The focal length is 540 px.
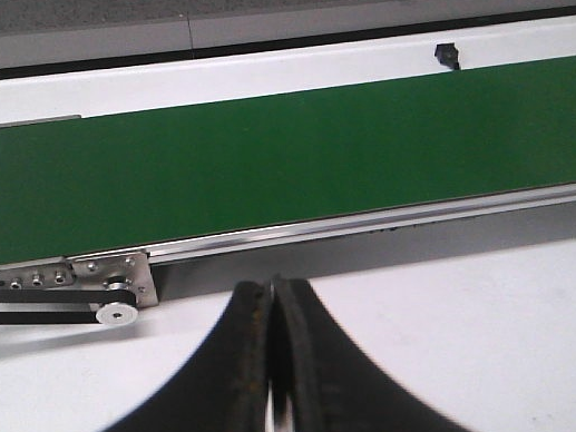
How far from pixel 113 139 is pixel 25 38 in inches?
9.73

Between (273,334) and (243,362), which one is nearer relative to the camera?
(243,362)

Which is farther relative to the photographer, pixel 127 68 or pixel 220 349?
pixel 127 68

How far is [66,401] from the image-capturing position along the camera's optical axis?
14.68 inches

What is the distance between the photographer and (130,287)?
389 millimetres

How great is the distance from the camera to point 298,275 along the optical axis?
44.0cm

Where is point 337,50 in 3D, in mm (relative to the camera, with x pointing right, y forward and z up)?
(58, 647, 197)

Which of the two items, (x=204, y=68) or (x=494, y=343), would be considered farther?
(x=204, y=68)

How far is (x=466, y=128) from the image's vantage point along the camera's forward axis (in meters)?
0.445

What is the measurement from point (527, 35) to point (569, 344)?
41.4 cm

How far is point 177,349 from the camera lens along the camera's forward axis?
0.398 m

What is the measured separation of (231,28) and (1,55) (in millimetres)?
261

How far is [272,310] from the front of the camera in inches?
4.49

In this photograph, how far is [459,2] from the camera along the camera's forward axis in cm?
64.6

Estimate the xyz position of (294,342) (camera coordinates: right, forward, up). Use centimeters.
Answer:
(0.1, 9.2, -2.1)

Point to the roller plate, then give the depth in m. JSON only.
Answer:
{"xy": [83, 271], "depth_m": 0.372}

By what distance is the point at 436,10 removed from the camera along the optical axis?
2.129 feet

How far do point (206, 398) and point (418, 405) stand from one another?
0.028 metres
